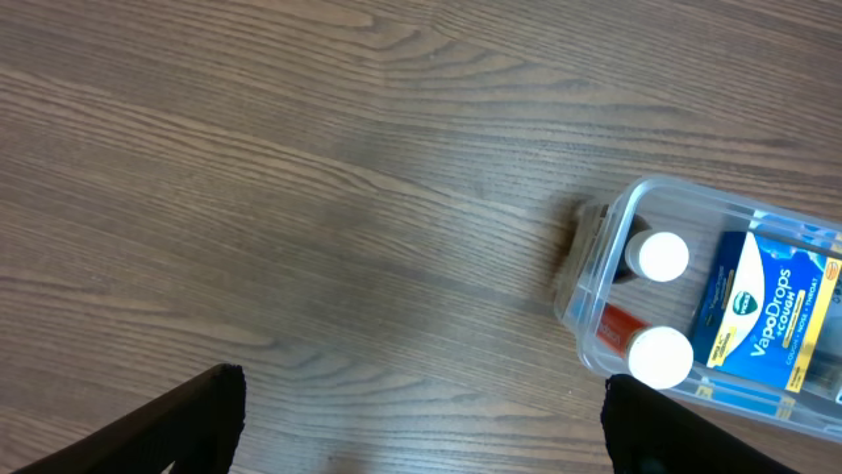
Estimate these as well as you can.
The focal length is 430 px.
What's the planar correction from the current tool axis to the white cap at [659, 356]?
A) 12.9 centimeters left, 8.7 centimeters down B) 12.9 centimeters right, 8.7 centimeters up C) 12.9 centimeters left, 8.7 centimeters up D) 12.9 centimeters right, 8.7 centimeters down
D)

